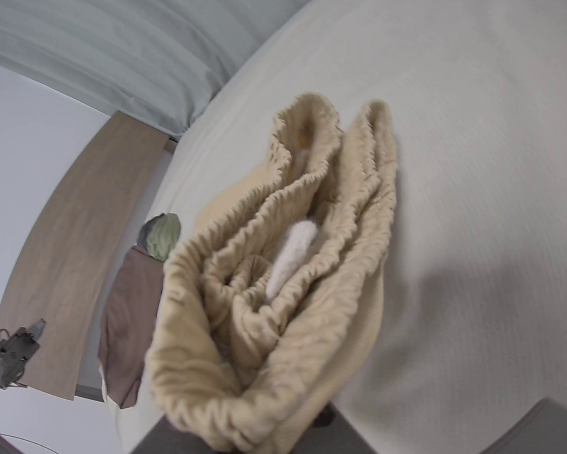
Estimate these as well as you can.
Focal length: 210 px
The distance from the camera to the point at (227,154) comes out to 39 cm.
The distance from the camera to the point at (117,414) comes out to 31 cm.
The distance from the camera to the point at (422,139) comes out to 12 cm.
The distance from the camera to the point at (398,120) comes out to 14 cm.
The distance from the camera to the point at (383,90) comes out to 16 cm.
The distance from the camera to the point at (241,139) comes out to 37 cm.
